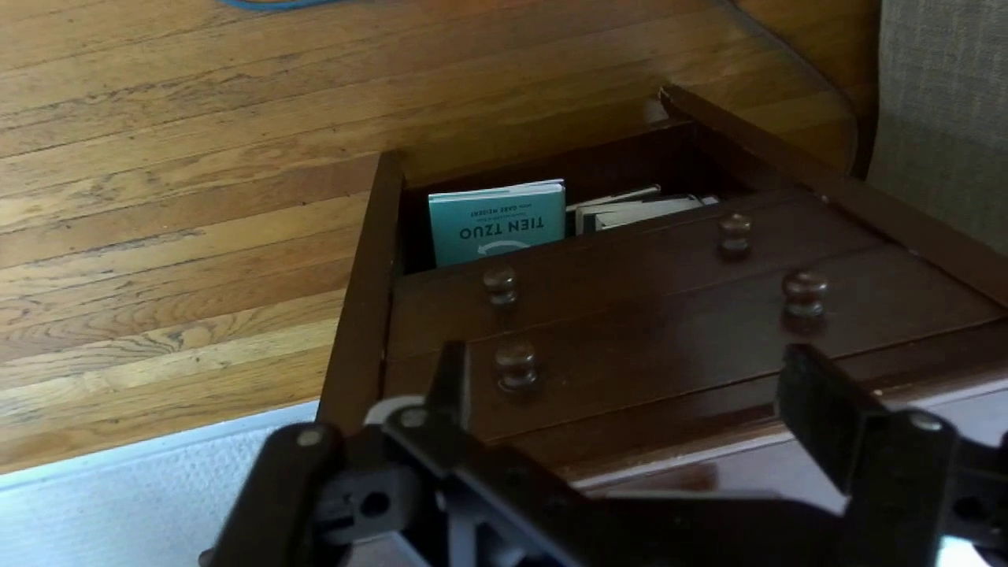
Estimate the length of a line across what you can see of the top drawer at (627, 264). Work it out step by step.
Physical span ≈ 37.0 cm
Opposite edges: (391, 320), (842, 215)
Span in pixels = √((842 - 391)² + (320 - 215)²) = 463 px
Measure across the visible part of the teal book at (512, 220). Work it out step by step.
Physical span ≈ 16.1 cm
Opposite edges: (431, 230), (564, 215)
Span in pixels = √((564 - 431)² + (230 - 215)²) = 134 px
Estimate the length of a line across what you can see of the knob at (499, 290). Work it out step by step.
Physical span ≈ 3.0 cm
Opposite edges: (498, 266), (501, 305)
Span in pixels = √((501 - 498)² + (305 - 266)²) = 39 px
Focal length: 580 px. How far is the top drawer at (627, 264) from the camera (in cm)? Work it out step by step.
Depth = focal length × physical span / span in pixels = 580 × 37.0 / 463 = 46.3 cm
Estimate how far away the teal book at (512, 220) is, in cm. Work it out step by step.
Depth = focal length × physical span / span in pixels = 580 × 16.1 / 134 = 69.7 cm
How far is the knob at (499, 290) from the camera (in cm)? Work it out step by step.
Depth = focal length × physical span / span in pixels = 580 × 3.0 / 39 = 44.6 cm
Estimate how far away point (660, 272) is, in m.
0.445
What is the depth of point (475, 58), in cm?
82.2
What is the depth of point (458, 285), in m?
0.490
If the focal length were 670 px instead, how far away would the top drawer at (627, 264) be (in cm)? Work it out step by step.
Depth = focal length × physical span / span in pixels = 670 × 37.0 / 463 = 53.5 cm
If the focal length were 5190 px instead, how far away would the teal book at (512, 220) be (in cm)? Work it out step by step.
Depth = focal length × physical span / span in pixels = 5190 × 16.1 / 134 = 623.6 cm
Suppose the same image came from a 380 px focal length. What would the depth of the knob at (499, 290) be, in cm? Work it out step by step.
Depth = focal length × physical span / span in pixels = 380 × 3.0 / 39 = 29.2 cm
